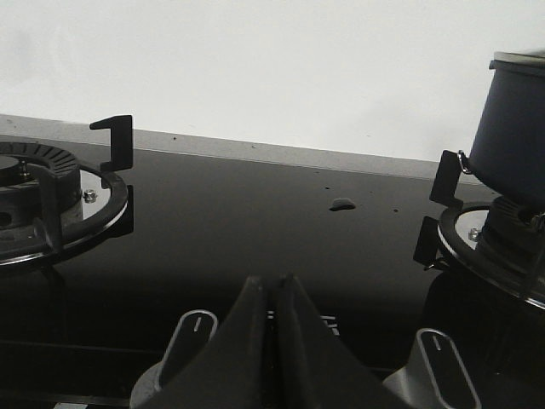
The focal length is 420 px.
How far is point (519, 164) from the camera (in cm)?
27.7
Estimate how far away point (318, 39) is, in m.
0.52
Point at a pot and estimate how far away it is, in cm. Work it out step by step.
Pixel: (514, 127)
Edges: (506, 53), (506, 195)
Apparent span = 195 - 53 = 142 px
Real span: about 9.7 cm
Depth = focal length * real span / apparent span = 420 * 9.7 / 142 = 28.7 cm
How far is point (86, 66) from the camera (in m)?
0.53
